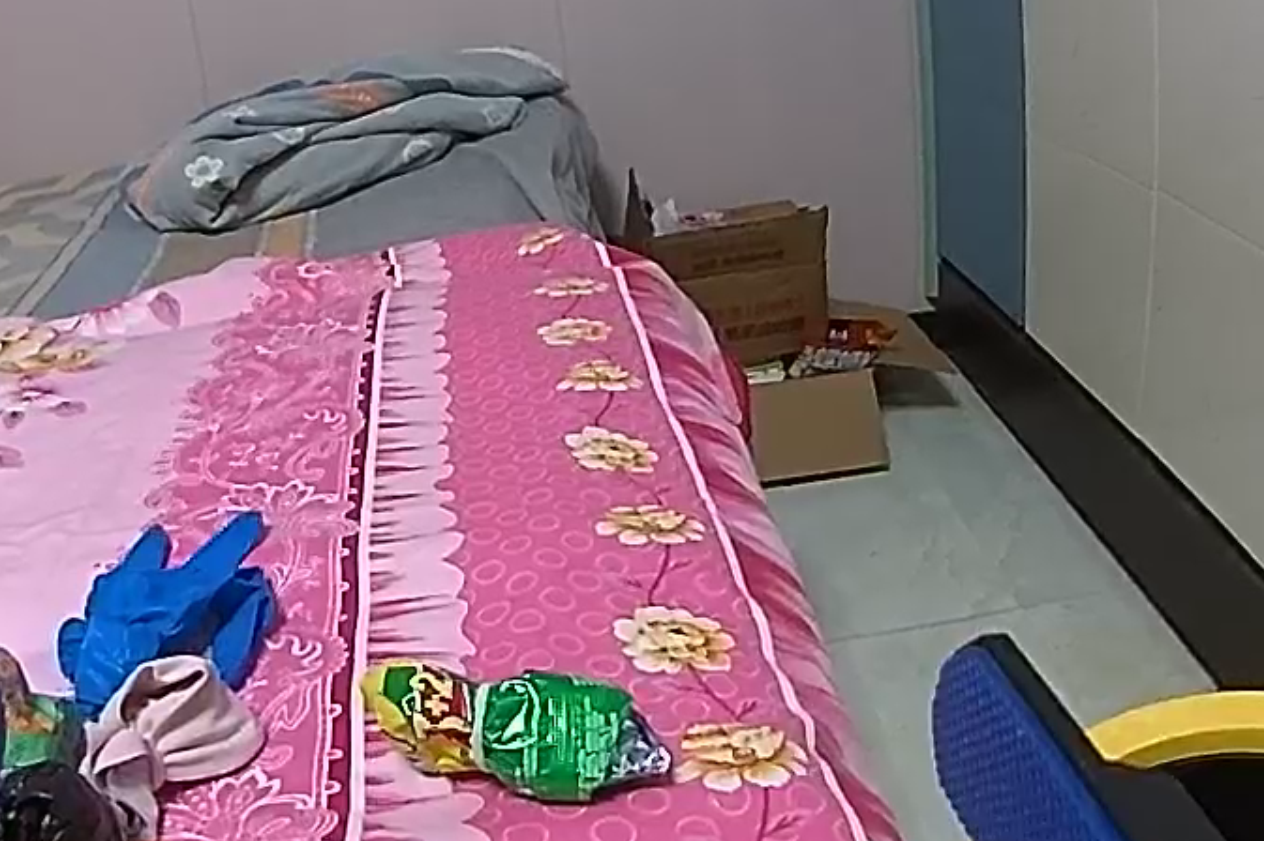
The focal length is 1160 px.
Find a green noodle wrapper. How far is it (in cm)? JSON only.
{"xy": [556, 736], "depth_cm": 38.0}
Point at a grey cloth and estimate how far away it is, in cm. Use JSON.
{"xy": [295, 143], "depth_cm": 142.0}
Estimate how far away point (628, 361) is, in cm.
75.4
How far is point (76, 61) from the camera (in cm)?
188.1
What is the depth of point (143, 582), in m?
0.499
